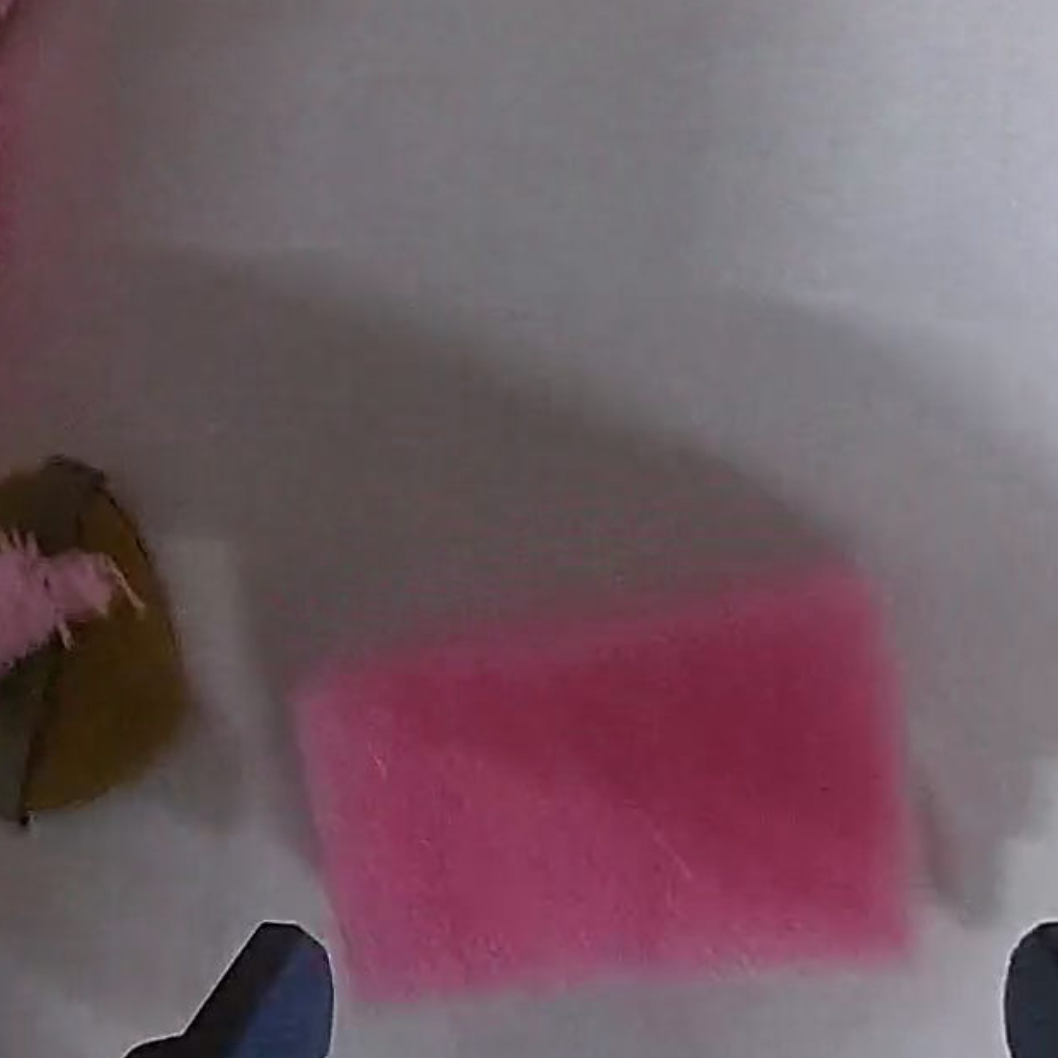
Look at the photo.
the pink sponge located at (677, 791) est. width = 4 cm.
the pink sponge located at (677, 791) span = 7 cm.
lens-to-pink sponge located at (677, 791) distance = 11 cm.
